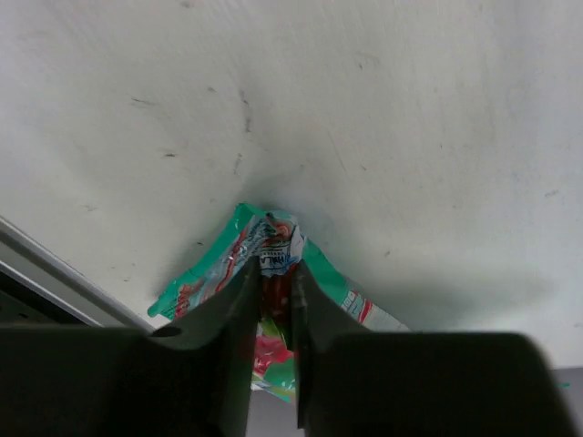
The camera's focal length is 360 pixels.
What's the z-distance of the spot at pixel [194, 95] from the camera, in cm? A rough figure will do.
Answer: 11 cm
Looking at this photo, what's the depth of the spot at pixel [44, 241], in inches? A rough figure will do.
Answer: 7 in
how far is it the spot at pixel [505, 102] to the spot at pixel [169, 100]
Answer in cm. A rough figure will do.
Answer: 10 cm
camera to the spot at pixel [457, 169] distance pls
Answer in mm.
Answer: 123 mm
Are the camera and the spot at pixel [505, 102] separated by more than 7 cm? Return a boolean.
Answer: true
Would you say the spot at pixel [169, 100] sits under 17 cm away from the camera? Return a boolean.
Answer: true
